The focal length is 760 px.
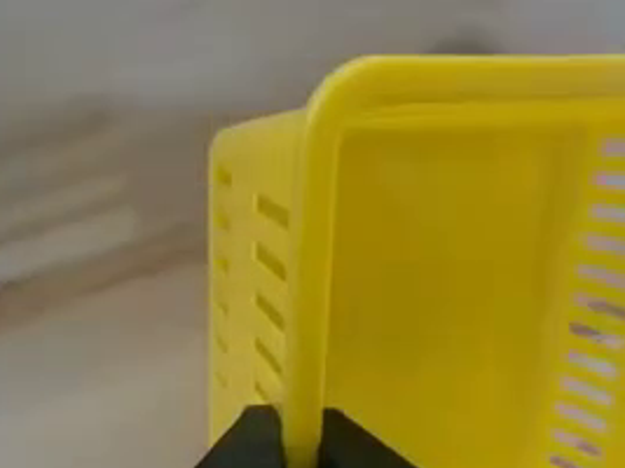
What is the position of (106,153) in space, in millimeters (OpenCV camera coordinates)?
(-54, -21, 198)

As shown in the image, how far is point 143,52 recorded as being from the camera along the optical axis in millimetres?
199

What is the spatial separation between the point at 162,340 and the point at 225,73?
0.076 metres

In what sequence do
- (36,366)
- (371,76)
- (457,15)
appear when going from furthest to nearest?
(457,15)
(36,366)
(371,76)

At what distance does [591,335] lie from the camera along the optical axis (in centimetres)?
17.6

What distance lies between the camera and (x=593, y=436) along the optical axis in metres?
0.176

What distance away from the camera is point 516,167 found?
0.563ft

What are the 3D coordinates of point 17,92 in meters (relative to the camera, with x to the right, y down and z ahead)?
(-0.073, -0.035, 0.185)

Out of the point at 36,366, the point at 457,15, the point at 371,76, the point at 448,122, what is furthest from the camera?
the point at 457,15

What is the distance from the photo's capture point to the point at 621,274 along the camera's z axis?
0.171m

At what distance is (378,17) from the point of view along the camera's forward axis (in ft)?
0.762

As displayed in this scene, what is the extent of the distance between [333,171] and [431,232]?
8.4 centimetres

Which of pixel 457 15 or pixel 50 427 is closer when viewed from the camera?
pixel 50 427

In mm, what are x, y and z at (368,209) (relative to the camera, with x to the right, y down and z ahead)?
(11, -5, 160)

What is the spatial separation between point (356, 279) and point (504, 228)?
3.6 centimetres

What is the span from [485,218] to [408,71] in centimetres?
8.8

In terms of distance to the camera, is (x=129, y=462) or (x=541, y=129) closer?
(x=541, y=129)

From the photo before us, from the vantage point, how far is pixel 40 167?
0.623 ft

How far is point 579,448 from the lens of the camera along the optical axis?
0.584 feet

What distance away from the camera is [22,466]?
0.198 metres

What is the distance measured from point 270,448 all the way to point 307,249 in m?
0.024

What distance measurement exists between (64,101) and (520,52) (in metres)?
0.150
